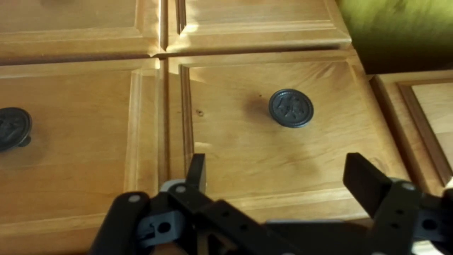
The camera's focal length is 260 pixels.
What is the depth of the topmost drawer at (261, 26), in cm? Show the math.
Actual size ≈ 16.9 cm
Edges: (168, 26), (345, 26)
Size in pixels = 345 − 168 = 177 px
Depth = focal length × actual size ÷ size in pixels = 260 × 16.9 ÷ 177 = 24.8 cm
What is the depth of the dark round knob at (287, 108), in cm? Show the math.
Actual size ≈ 3.1 cm
Edges: (269, 108), (313, 108)
Size in pixels = 313 − 269 = 44 px
Depth = focal length × actual size ÷ size in pixels = 260 × 3.1 ÷ 44 = 18.3 cm
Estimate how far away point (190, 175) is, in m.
0.129
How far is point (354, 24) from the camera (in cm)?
30.7
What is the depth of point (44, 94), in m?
0.195
